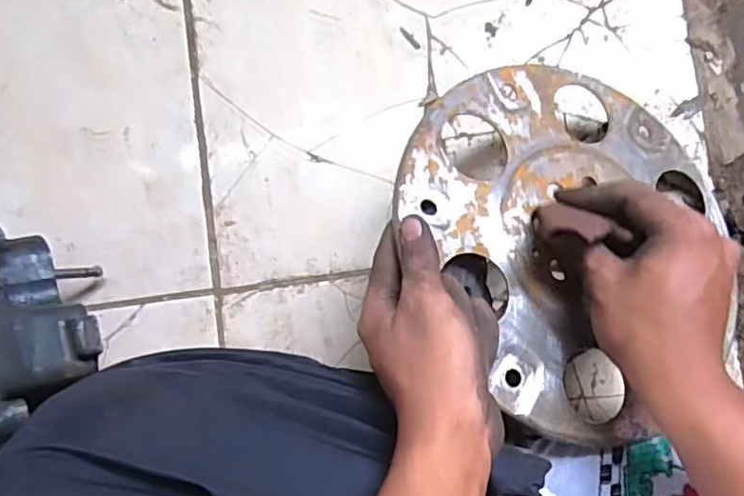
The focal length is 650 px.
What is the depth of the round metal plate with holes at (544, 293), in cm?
44.3
